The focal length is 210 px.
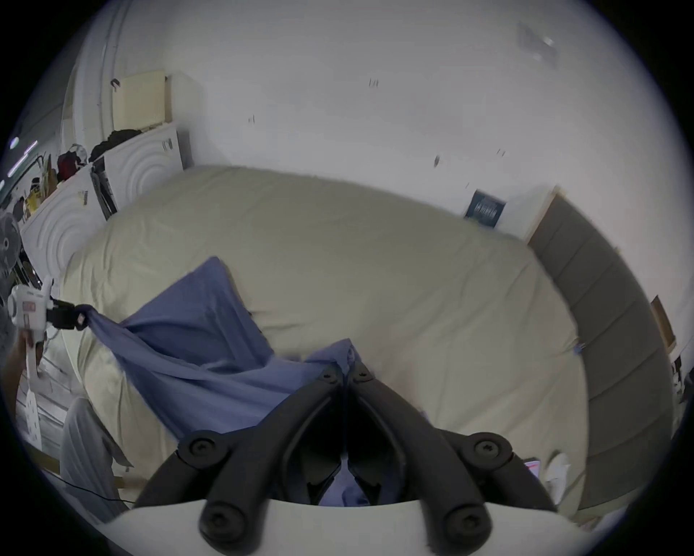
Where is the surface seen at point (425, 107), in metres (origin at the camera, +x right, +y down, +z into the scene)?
(0.327, -0.714, 0.625)

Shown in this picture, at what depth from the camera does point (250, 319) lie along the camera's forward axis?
0.334 meters

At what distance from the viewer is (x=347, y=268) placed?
0.469 m

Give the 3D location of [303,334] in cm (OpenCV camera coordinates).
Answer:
(-7.7, 9.8, 34.4)

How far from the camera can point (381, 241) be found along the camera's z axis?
1.832 ft

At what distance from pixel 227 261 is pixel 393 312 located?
395 millimetres

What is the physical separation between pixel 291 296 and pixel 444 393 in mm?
337

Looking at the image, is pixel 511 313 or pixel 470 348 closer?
pixel 470 348

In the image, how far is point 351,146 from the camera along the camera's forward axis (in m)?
0.836

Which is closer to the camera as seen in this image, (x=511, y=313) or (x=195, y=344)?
(x=195, y=344)

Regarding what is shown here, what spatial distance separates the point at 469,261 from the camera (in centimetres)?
54.8

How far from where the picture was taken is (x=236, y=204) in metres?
0.628

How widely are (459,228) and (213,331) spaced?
82.8cm

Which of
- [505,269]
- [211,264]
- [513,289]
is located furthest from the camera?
[505,269]

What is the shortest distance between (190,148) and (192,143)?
2.24 inches

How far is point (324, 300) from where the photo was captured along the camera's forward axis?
1.310 feet

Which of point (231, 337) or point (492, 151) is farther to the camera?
point (492, 151)

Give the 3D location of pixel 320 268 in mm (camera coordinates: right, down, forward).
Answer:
(-61, -23, 458)

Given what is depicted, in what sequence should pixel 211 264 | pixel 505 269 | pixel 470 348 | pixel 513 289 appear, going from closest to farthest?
pixel 470 348 → pixel 211 264 → pixel 513 289 → pixel 505 269

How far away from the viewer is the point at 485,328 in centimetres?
38.5

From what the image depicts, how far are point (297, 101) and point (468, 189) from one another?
923 mm

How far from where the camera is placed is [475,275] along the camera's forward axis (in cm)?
50.4

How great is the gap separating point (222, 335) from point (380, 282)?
0.333m
